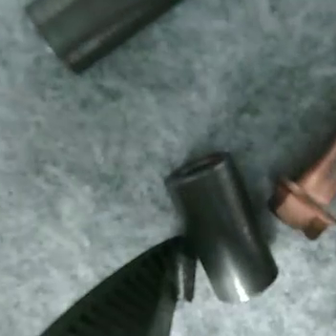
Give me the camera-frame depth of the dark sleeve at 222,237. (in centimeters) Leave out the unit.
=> 10.4
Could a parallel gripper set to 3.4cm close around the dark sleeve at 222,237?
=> Yes
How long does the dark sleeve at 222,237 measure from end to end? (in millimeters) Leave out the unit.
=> 37
